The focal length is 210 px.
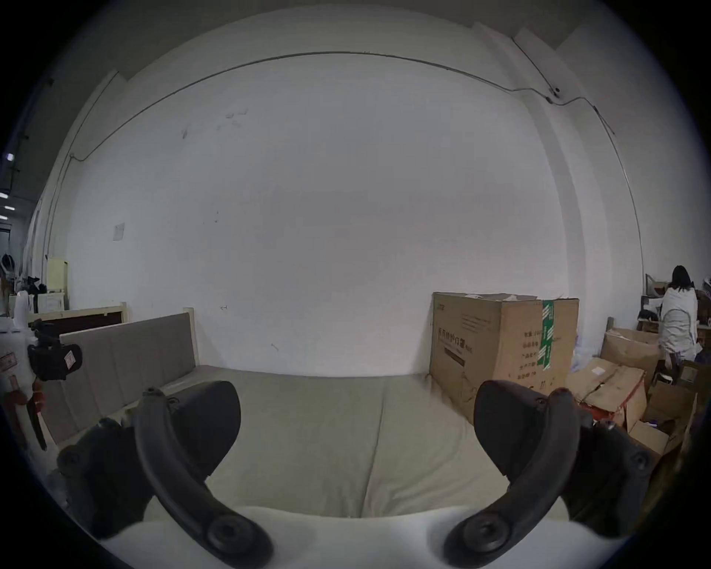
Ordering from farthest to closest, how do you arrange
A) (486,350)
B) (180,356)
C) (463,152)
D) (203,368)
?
1. (463,152)
2. (203,368)
3. (180,356)
4. (486,350)

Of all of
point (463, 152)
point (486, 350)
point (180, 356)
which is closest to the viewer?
point (486, 350)

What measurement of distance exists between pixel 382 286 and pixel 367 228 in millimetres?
339

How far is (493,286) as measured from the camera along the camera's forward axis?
1.21 metres

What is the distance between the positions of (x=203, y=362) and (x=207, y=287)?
1.676 feet

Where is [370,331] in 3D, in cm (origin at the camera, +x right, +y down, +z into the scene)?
(8.3, 26.3, 117.3)

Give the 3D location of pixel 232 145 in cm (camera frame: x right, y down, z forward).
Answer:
(-87.4, -98.8, 111.2)

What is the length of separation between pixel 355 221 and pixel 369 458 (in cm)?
111.3

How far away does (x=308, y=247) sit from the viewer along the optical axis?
1.15 meters

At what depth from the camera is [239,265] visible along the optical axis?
1132mm

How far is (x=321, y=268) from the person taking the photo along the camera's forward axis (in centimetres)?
115.7

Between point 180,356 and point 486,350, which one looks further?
point 180,356

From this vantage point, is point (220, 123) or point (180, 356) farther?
point (220, 123)

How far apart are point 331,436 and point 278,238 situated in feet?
3.37

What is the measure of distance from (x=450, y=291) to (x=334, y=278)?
69.7 cm

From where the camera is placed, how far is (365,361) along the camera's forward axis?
1.17 metres

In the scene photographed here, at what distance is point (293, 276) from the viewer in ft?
3.77

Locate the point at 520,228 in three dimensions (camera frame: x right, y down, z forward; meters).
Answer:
(1.224, -0.420, 1.213)

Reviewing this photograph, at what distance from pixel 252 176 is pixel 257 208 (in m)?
0.24

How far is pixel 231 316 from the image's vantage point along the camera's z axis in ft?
3.71

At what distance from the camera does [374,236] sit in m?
1.17

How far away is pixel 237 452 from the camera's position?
458mm

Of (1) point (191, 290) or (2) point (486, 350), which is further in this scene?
(1) point (191, 290)
